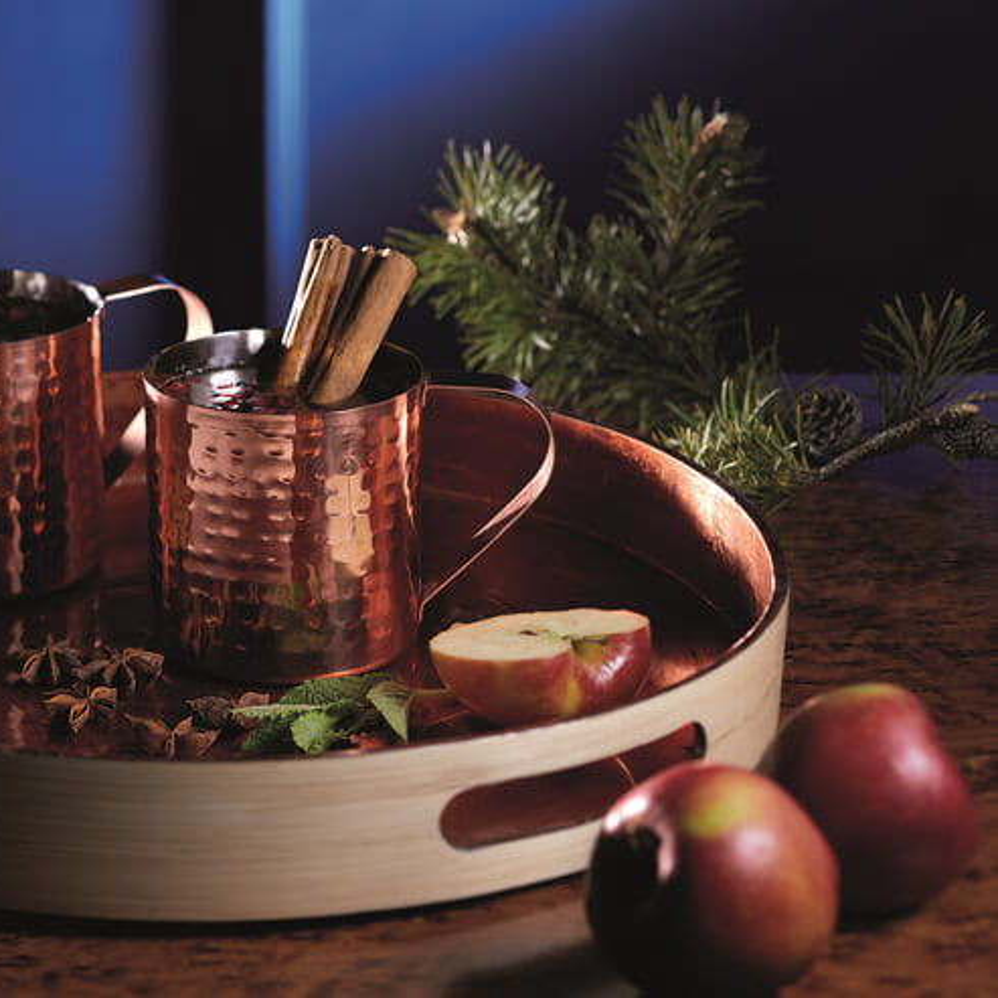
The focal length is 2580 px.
### Determine the physical width of the copper mug @ 298,517.
1: 0.271 m 2: 0.390 m 3: 0.130 m 4: 0.188 m
3

### Determine the physical width of the red apple @ 711,883.
1: 0.061 m 2: 0.116 m
1

### Measure the apple slice for me, longest side.
1: 0.064 m 2: 0.034 m
1

### Which sits further from the lens, the round wooden tray or the copper mug @ 298,517?
1: the round wooden tray 2: the copper mug
2

### Which one's further back, the apple slice or the red apple @ 711,883?
1: the red apple 2: the apple slice
2

